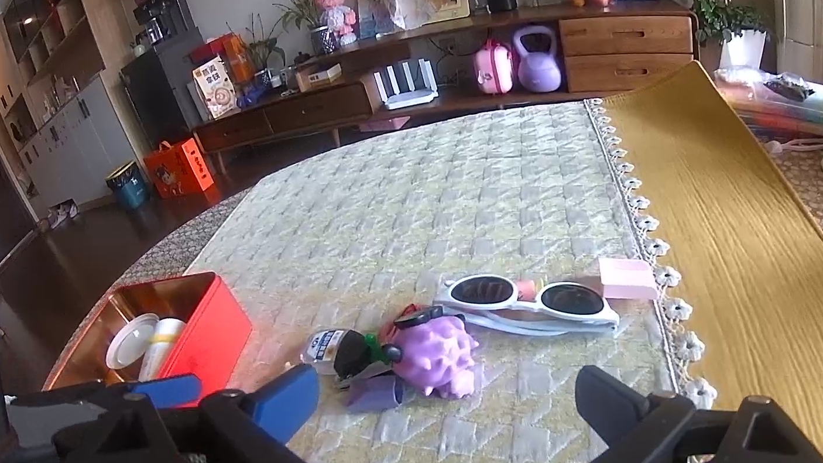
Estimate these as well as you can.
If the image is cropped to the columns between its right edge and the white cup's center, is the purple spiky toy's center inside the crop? Yes
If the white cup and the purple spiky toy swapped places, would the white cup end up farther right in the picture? Yes
